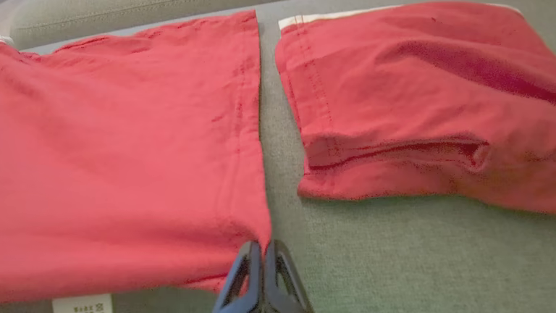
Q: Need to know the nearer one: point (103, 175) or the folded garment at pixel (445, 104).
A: The folded garment at pixel (445, 104)
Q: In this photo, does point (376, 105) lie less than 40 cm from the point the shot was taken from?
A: Yes
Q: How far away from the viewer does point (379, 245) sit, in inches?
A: 7.1 in
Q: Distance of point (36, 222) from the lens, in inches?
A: 6.8 in
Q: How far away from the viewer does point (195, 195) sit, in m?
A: 0.181 m
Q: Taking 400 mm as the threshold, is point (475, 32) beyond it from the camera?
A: No
